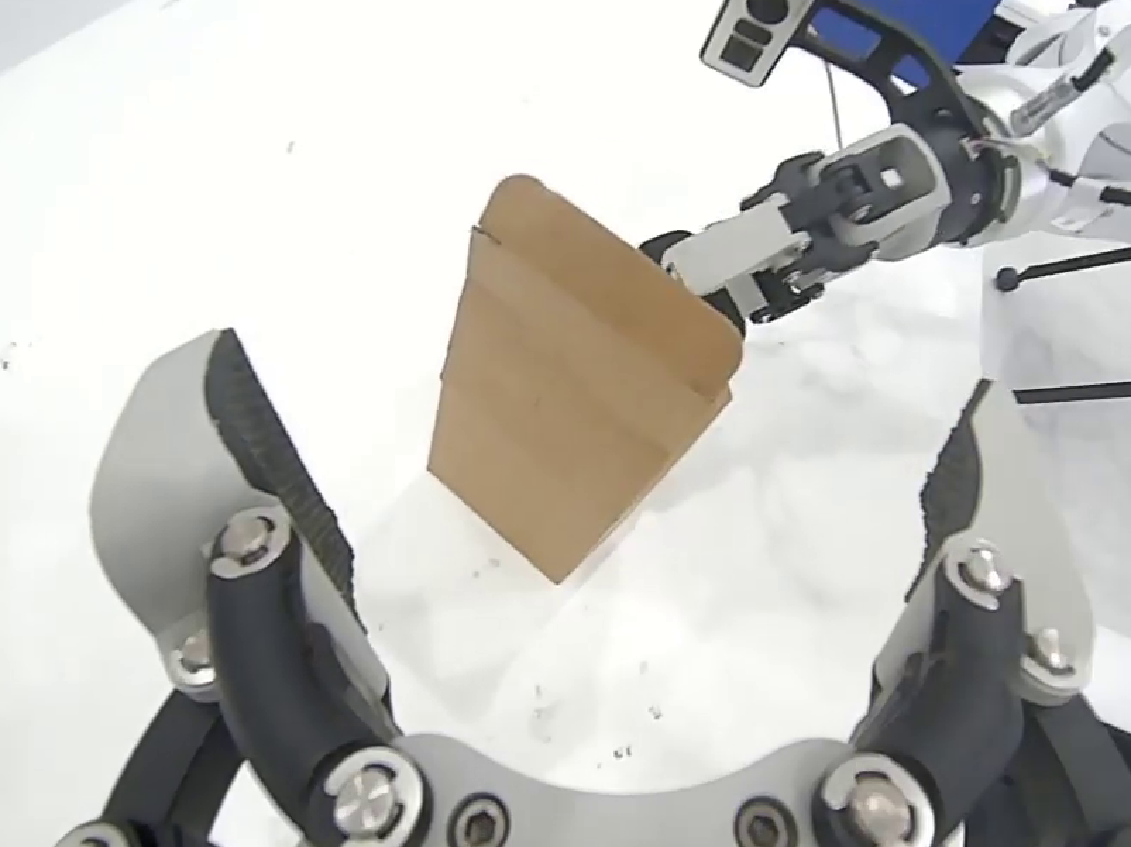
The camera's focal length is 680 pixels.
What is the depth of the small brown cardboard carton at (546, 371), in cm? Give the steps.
Actual span ≈ 7.9 cm
Endpoints: (461, 298), (664, 472)
Apparent span = √((664 − 461)² + (472 − 298)²) = 267 px
Distance from the camera = focal length × actual span / apparent span = 680 × 7.9 / 267 = 20.1 cm
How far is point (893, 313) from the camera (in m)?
0.461
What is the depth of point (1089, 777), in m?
0.069
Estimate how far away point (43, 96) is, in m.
0.344
